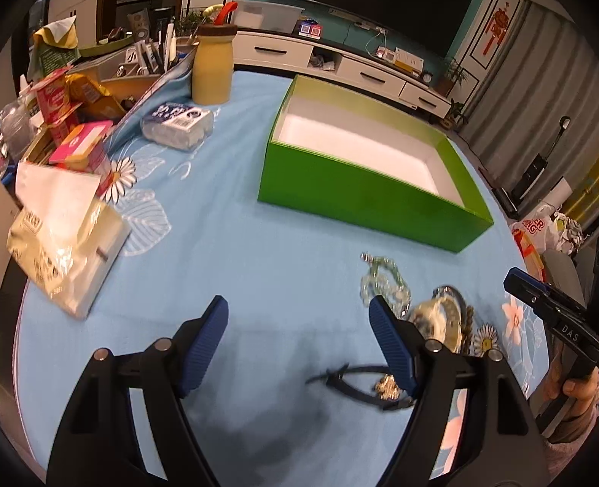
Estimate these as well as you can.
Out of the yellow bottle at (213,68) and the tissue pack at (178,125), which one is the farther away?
The yellow bottle
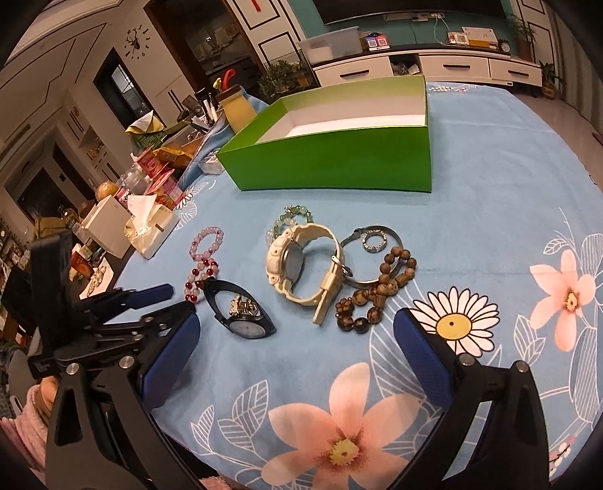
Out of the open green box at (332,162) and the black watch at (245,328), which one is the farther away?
The open green box
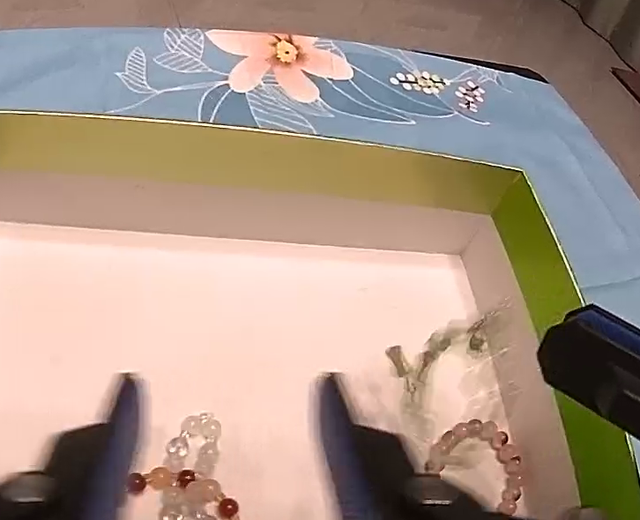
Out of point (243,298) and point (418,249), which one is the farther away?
Point (418,249)
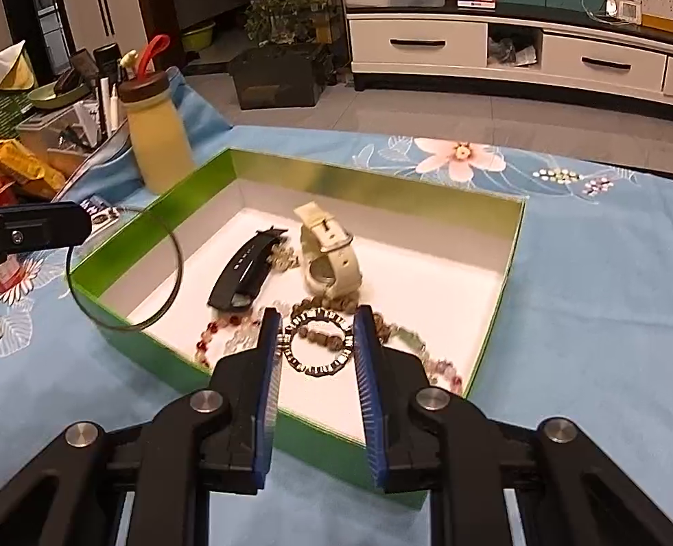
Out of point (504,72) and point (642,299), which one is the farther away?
Point (504,72)
